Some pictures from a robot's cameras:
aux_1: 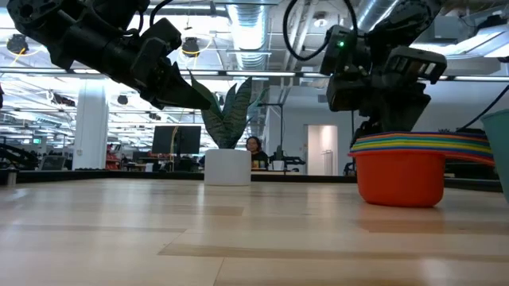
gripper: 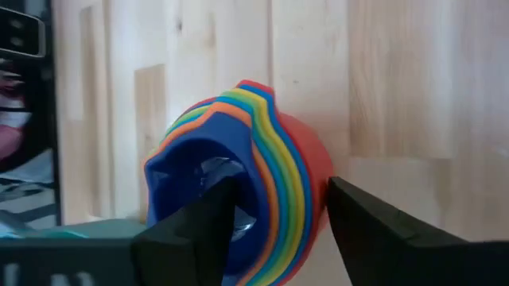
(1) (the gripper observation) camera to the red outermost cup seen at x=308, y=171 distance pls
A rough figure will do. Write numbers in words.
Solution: nine centimetres
